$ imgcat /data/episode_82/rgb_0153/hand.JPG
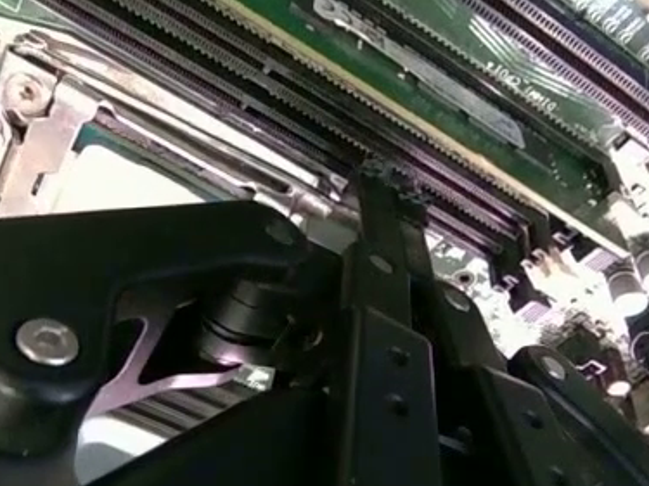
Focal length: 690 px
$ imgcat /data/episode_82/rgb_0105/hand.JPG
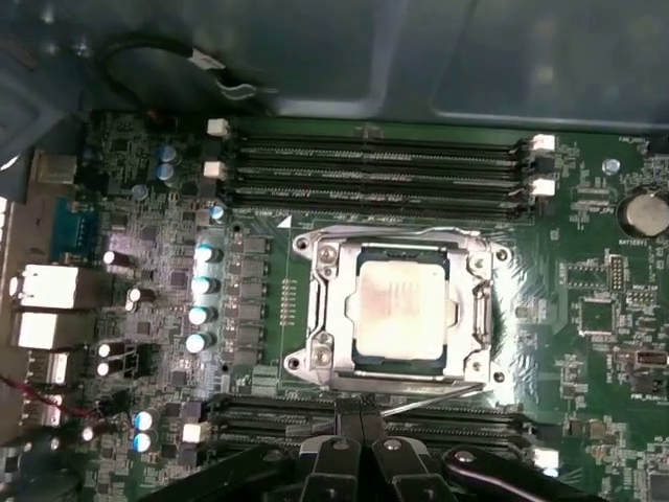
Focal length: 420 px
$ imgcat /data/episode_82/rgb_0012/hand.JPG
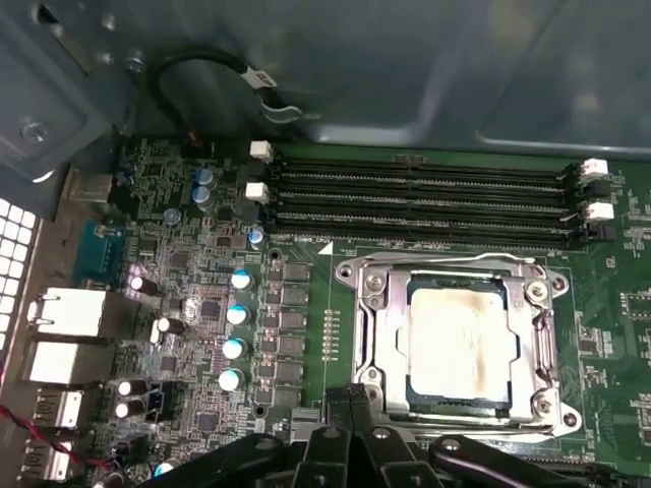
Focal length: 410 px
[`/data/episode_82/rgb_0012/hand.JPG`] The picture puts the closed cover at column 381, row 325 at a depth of 6.6 in.
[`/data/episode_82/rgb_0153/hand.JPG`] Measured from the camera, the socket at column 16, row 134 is 6.2 in away.
